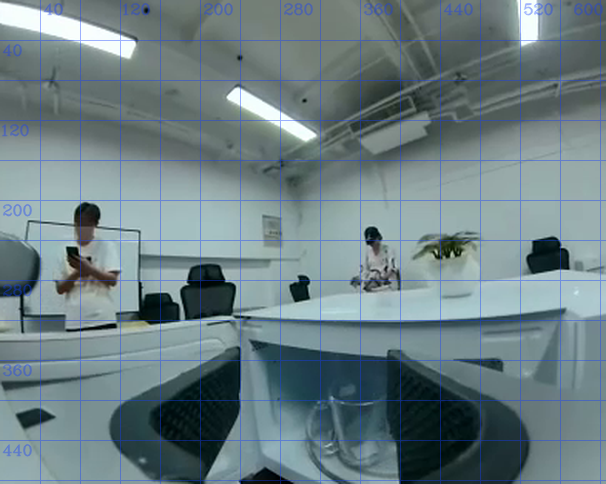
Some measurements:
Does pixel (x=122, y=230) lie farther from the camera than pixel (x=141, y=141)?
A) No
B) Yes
A
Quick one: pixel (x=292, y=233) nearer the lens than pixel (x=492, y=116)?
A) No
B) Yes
A
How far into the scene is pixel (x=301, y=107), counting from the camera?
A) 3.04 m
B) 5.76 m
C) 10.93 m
A
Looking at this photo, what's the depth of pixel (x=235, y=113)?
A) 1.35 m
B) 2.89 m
B
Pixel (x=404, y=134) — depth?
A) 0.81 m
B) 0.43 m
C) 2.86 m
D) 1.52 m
C
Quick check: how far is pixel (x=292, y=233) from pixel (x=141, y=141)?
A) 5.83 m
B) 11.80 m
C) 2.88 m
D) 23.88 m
C
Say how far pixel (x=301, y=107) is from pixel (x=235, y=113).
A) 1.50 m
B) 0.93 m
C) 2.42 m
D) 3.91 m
B
